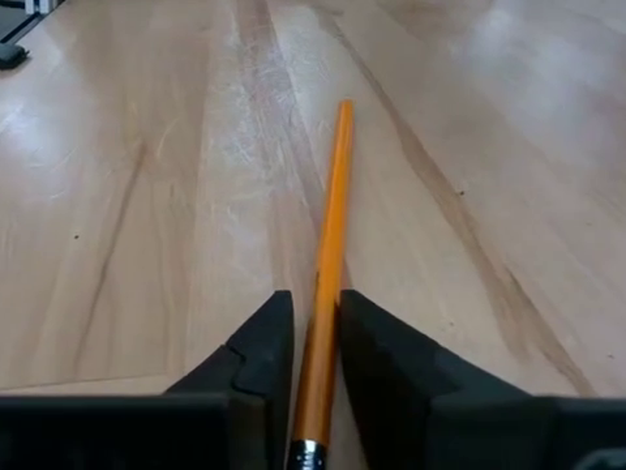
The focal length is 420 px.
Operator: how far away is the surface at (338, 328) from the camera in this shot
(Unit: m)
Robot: Roughly 0.101 m from the viewpoint.
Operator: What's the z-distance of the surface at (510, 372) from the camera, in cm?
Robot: Roughly 10.9 cm from the viewpoint.
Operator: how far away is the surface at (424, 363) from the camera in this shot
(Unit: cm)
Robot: It's 6.9 cm away.
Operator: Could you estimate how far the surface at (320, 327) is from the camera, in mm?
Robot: About 98 mm.
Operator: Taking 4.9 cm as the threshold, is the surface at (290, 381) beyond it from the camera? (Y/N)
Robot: Y
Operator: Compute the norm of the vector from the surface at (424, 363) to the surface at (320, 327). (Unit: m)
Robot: ~0.034 m
